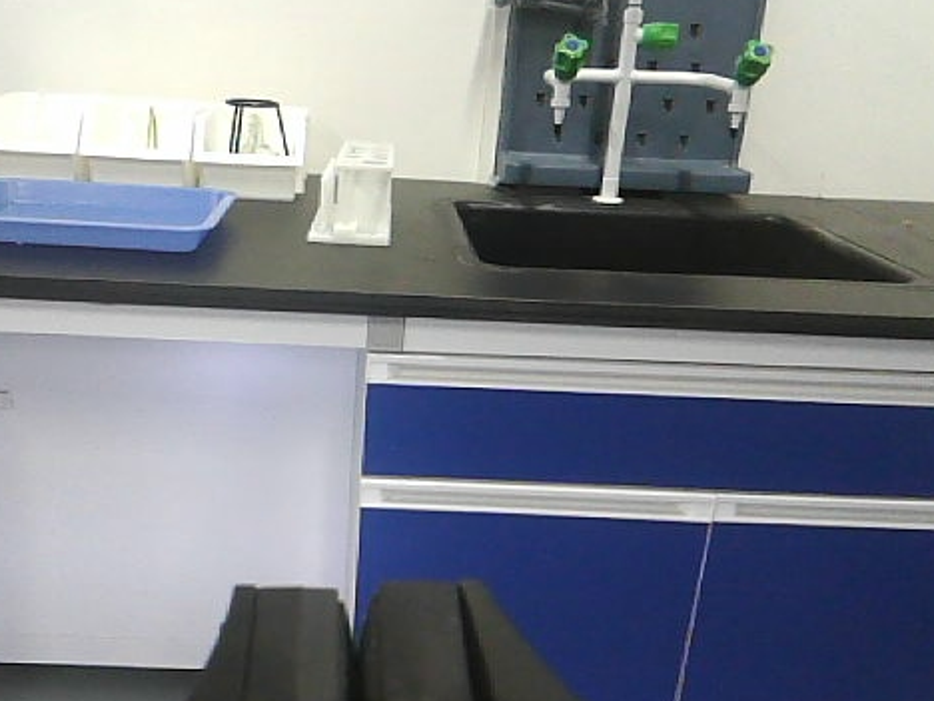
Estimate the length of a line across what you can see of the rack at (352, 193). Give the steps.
Real size ≈ 9.4 cm
Endpoints: (319, 192), (391, 195)
Apparent size = √((391 − 319)² + (195 − 192)²) = 72 px
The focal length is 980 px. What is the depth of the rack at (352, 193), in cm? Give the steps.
Depth = focal length × real size / apparent size = 980 × 9.4 / 72 = 127.9 cm
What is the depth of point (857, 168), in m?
1.70
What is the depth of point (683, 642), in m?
1.15
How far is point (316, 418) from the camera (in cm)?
145.5
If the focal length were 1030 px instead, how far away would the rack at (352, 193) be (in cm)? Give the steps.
Depth = focal length × real size / apparent size = 1030 × 9.4 / 72 = 134.5 cm
